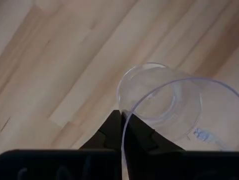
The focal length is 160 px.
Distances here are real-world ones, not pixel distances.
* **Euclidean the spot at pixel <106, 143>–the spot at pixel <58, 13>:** 182mm.
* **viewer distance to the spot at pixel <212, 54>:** 227mm.
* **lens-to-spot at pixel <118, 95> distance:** 215mm.
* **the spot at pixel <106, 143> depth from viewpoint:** 63mm.
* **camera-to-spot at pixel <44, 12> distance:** 186mm.
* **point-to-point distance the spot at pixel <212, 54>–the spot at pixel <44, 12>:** 223mm.
